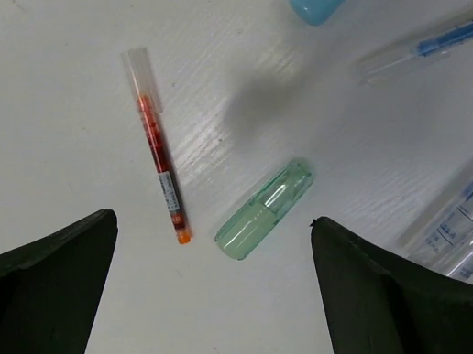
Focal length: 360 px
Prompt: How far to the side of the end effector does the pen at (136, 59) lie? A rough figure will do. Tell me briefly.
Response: 6 cm left to line up with the pen at (136, 59).

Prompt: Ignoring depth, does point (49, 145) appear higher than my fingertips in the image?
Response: Yes.

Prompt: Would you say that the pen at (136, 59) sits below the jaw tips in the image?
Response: No.

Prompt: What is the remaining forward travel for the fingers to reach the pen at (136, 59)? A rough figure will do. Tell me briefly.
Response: I'd say 13 cm.

